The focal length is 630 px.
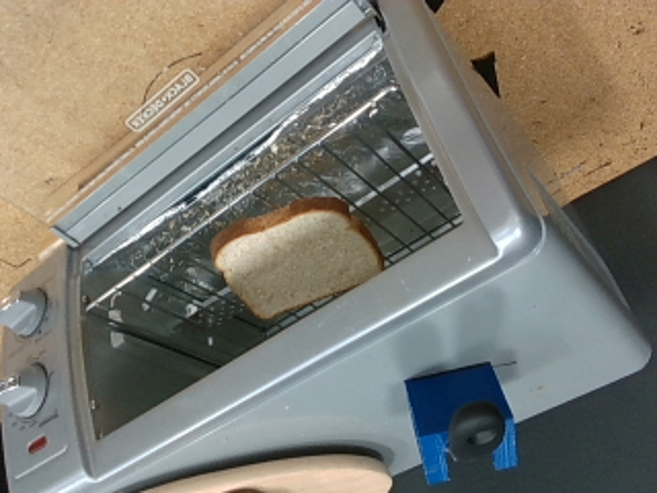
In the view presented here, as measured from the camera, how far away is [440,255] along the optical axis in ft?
0.976

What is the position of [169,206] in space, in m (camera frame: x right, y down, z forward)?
(-0.120, -0.027, 0.447)

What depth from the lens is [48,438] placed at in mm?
418

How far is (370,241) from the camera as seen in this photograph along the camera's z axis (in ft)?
1.376

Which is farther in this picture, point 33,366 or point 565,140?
point 565,140

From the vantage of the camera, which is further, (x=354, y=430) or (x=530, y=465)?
(x=530, y=465)

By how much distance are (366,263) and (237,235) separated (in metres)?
0.094

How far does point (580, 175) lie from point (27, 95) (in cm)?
49.7

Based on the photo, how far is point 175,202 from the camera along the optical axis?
1.461 ft

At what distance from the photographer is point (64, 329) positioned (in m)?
0.440

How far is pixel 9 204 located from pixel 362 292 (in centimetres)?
36.2

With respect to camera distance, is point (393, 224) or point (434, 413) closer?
point (434, 413)

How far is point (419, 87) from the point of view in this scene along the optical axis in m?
0.322

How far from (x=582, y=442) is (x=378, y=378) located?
29.4 cm

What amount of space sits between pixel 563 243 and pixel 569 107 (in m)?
0.297

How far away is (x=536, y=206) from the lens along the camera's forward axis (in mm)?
291

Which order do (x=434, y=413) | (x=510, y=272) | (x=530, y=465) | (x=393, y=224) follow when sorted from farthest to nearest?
(x=530, y=465), (x=393, y=224), (x=434, y=413), (x=510, y=272)

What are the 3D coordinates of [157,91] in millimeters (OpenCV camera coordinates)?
(-135, -113, 470)

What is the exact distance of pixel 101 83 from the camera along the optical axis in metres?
0.457

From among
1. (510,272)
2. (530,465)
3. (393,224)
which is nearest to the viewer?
(510,272)

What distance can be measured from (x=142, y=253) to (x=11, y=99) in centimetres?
14.3

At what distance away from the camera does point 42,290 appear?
18.62 inches

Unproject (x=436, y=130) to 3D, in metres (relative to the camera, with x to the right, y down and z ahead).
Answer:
(0.048, -0.056, 0.308)
